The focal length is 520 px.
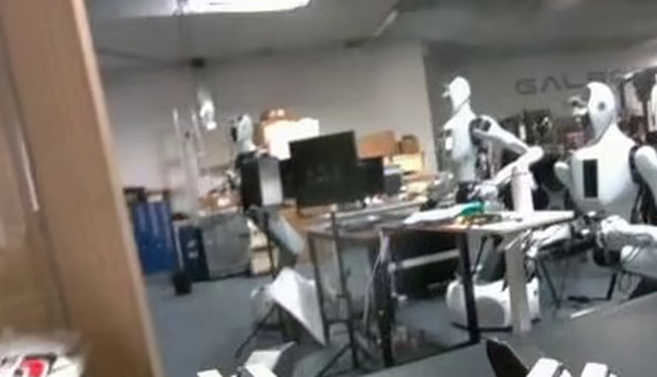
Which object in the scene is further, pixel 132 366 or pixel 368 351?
pixel 368 351

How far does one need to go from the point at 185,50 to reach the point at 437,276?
15.461 feet

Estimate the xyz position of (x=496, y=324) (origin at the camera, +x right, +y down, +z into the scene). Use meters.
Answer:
(0.978, 0.788, 2.862)

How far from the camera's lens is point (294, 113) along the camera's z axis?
7.267 metres

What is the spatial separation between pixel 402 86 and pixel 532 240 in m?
5.303

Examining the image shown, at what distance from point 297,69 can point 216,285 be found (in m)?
3.163

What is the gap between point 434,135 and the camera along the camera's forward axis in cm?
719.3

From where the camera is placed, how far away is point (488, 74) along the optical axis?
6909mm

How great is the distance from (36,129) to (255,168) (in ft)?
6.445

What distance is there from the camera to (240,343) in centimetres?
355.0

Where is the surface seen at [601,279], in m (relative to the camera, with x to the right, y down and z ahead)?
(1.958, 0.644, 3.482)

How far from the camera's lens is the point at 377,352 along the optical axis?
2.606 meters

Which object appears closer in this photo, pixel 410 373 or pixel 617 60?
pixel 410 373

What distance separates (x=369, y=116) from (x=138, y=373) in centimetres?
648.2

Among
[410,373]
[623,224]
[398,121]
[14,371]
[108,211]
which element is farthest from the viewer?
[398,121]

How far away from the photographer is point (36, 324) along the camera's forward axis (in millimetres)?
1246

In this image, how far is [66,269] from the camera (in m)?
1.220

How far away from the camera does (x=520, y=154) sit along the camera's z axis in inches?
112.65

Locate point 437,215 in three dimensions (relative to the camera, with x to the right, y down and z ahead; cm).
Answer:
(46.1, 11.3, 214.0)

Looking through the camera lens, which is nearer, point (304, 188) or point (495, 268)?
point (304, 188)

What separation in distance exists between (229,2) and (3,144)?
5.123 meters

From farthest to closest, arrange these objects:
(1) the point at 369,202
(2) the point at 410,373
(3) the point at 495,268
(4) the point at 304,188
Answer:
(1) the point at 369,202, (3) the point at 495,268, (4) the point at 304,188, (2) the point at 410,373

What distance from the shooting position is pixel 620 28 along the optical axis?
6515mm
